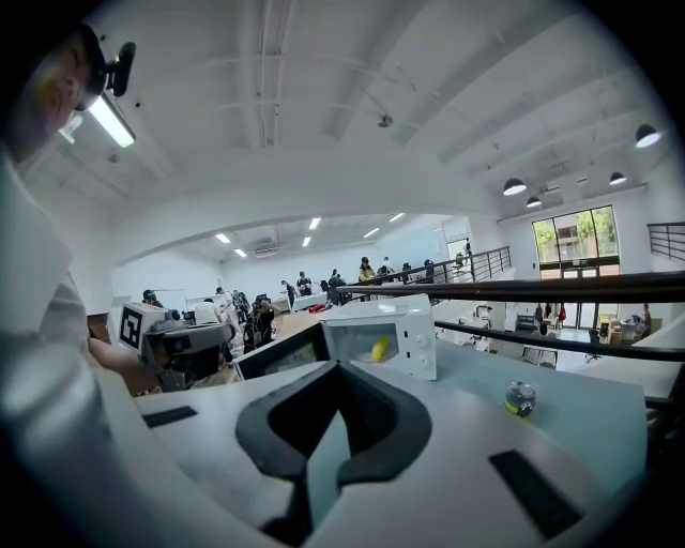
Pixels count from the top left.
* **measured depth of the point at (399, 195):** 277 centimeters
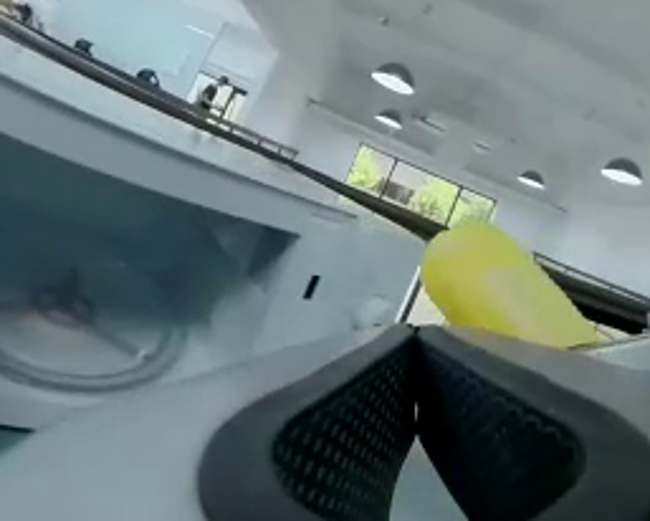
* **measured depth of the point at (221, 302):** 41 centimeters
